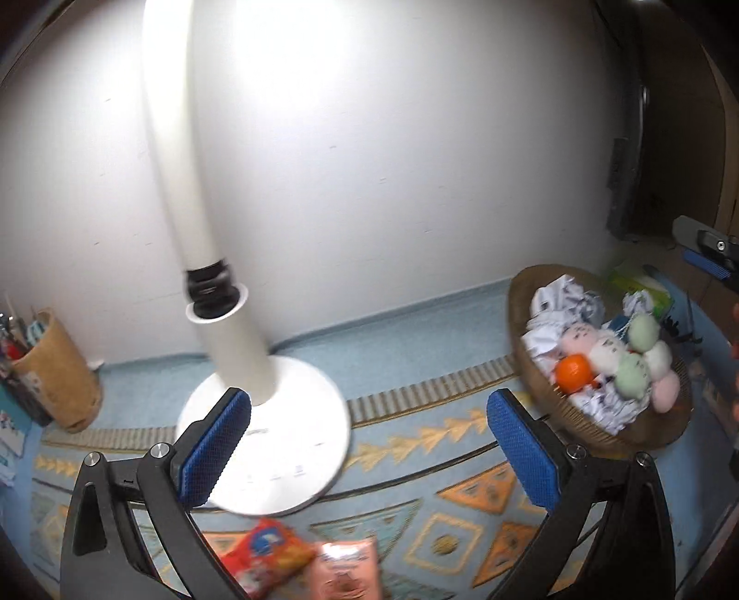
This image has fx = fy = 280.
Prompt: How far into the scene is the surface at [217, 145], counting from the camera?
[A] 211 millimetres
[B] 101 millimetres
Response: A

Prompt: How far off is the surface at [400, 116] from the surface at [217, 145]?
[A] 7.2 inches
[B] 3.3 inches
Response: A

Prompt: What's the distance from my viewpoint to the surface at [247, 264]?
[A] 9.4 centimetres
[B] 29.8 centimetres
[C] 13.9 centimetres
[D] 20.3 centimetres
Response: B

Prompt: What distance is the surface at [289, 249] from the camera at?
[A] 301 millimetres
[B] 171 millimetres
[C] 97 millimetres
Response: A

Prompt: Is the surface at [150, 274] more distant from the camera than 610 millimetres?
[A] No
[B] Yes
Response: A

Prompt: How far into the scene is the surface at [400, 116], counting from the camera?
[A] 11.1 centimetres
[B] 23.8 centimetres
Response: B

